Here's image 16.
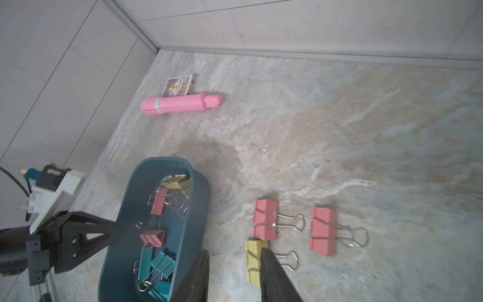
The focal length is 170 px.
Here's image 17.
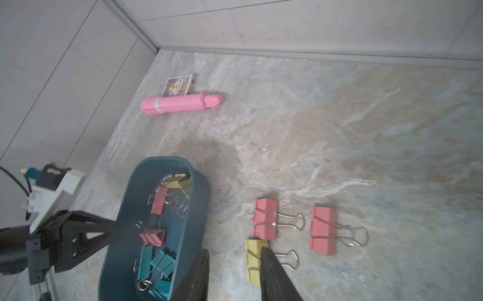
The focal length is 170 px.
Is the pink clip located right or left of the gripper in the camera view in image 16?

left

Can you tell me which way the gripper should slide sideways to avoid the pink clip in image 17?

right

